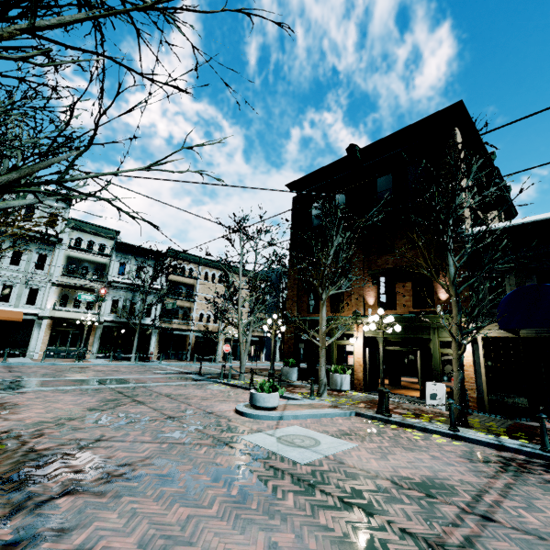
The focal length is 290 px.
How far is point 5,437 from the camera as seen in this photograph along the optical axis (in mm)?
6380

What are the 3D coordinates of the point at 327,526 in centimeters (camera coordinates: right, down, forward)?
(68, 325, 380)

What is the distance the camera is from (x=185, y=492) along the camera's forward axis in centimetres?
447

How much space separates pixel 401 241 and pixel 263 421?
11.3 m

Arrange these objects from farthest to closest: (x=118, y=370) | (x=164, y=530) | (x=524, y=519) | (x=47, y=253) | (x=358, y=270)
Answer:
(x=47, y=253), (x=118, y=370), (x=358, y=270), (x=524, y=519), (x=164, y=530)

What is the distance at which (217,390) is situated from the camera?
46.3ft

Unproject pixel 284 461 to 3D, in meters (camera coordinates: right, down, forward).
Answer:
(0.19, 3.73, 5.88)

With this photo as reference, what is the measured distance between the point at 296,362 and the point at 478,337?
1022 cm

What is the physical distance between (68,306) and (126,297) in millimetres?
4630

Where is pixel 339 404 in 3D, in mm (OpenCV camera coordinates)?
(2559, 5122, 11567)

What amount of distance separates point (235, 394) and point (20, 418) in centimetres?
757

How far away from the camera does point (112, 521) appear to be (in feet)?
12.1

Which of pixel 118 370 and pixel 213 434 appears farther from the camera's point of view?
pixel 118 370

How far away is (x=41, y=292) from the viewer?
24958 mm

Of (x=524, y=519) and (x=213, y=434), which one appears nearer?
(x=524, y=519)

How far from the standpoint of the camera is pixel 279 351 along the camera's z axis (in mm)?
41066

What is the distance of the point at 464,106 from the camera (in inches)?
552

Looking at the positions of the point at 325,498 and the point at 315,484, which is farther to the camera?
the point at 315,484

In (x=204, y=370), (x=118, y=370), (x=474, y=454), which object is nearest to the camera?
(x=474, y=454)

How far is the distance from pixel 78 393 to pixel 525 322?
15.4 m

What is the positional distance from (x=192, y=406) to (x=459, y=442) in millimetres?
8296

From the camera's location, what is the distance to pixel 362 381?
594 inches

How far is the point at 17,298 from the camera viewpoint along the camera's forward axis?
23.7m
